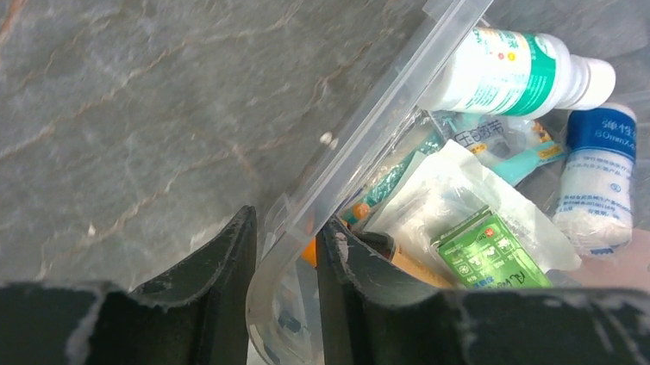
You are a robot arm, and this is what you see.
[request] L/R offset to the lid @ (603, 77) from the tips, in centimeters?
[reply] right: 16.3
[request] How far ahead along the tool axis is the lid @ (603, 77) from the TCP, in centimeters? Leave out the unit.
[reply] 7.3
